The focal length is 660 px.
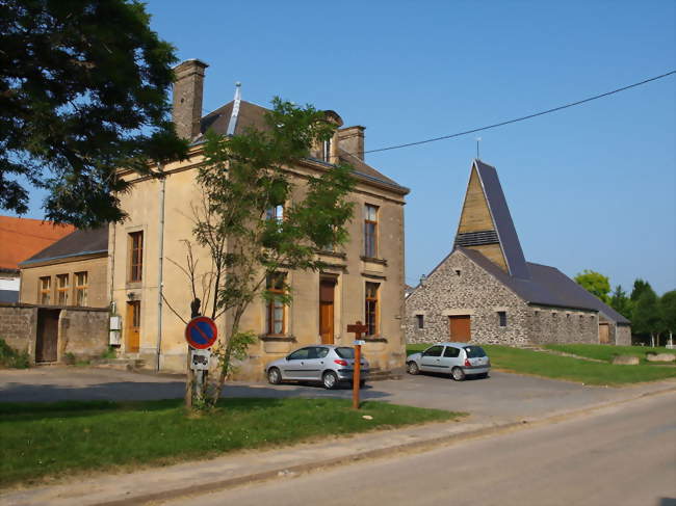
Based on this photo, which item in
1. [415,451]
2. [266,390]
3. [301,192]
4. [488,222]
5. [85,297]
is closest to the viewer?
[415,451]

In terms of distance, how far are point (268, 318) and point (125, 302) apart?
6278mm

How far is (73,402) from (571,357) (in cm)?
3294

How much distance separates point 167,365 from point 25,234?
1160 inches

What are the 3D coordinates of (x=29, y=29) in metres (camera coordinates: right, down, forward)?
(-4.96, -3.60, 10.62)

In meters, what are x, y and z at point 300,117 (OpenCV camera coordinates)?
(-0.74, -2.63, 12.84)

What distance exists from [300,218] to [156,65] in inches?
152

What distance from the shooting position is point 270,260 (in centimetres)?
1305

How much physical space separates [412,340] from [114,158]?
42453 millimetres

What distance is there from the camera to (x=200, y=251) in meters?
23.2

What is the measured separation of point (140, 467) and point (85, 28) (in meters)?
6.86

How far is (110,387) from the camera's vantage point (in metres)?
18.7

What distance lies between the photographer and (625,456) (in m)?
10.4

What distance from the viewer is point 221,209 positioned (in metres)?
13.1

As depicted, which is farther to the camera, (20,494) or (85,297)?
(85,297)

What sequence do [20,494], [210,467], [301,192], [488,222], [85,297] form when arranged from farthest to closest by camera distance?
[488,222] > [85,297] > [301,192] > [210,467] > [20,494]

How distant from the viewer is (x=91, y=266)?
1163 inches

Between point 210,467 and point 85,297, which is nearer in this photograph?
point 210,467

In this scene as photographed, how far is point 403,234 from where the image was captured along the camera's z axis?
30078mm

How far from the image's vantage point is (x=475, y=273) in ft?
160

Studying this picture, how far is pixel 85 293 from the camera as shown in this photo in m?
29.8

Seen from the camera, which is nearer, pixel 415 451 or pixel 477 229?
pixel 415 451

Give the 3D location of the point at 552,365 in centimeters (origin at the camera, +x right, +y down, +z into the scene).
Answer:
(1090, 570, 3350)
